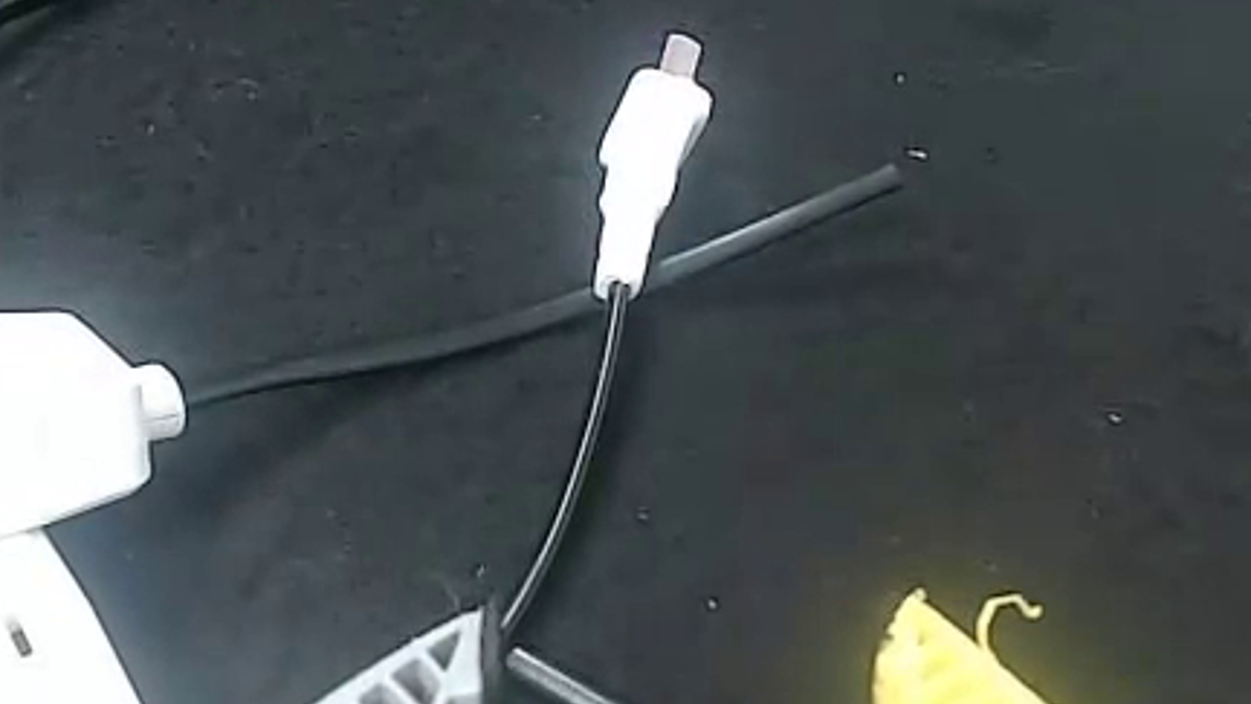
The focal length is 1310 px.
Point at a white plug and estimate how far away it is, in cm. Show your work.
Position in the image: (661, 114)
Edges: (601, 150), (677, 180)
Span in the image = sqrt((677 - 601)^2 + (180 - 150)^2) = 82 px
Physical span: about 1.4 cm
Depth = focal length * physical span / span in the image = 1310 * 1.4 / 82 = 22.4 cm
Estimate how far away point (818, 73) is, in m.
0.267
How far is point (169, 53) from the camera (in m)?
0.239
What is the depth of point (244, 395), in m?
0.204
